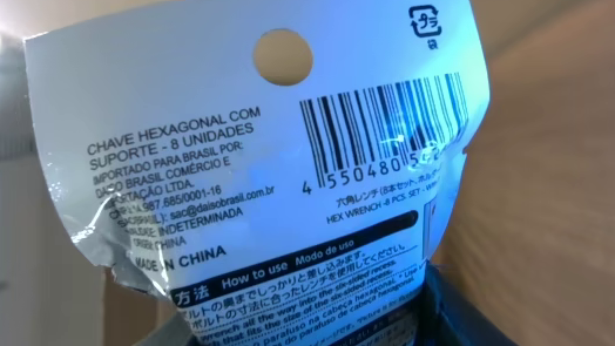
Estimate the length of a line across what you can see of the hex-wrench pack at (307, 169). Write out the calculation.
True size: about 7.4 cm
Edge pixels: (53, 199), (463, 151)
Apparent size = sqrt((463 - 53)^2 + (199 - 151)^2) = 413 px
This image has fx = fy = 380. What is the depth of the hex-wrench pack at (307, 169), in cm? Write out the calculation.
Distance from the camera = focal length * true size / apparent size = 380 * 7.4 / 413 = 6.8 cm
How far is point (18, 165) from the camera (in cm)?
187.5
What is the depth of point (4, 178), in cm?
185.5
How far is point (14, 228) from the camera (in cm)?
184.7
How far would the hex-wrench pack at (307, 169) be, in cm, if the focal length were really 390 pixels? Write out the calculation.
Distance from the camera = focal length * true size / apparent size = 390 * 7.4 / 413 = 7.0 cm
